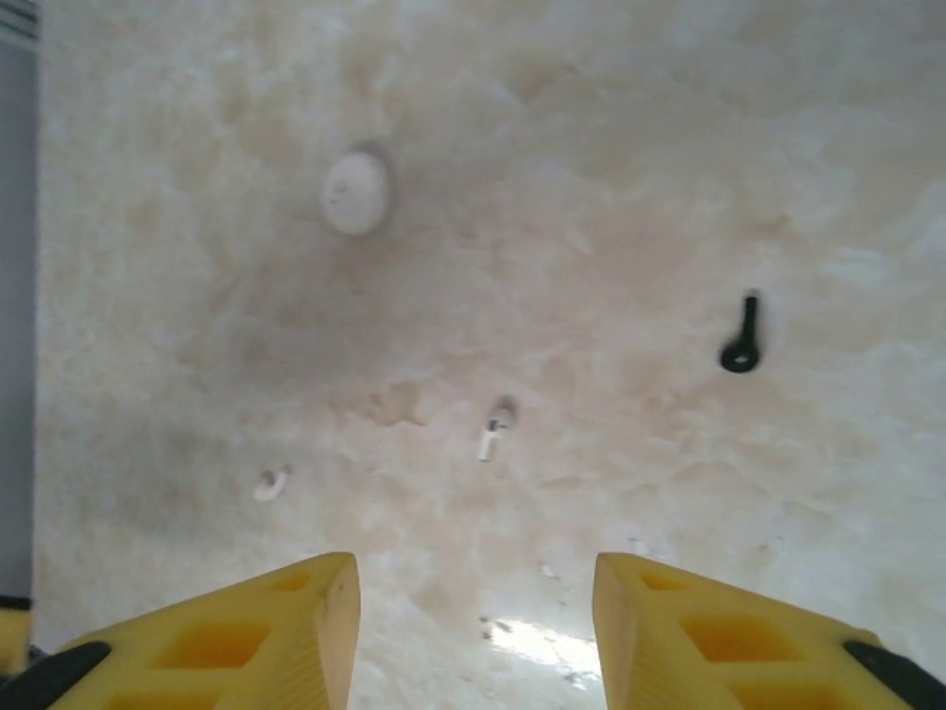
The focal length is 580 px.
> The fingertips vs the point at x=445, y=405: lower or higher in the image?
Lower.
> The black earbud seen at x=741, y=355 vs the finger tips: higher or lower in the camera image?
Higher.
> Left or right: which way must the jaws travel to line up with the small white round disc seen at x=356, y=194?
left
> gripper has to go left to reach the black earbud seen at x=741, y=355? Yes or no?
No.
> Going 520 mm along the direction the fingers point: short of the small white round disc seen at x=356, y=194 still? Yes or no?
No.
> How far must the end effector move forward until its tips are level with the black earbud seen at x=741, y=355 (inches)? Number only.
6.0
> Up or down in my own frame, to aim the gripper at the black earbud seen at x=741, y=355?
down
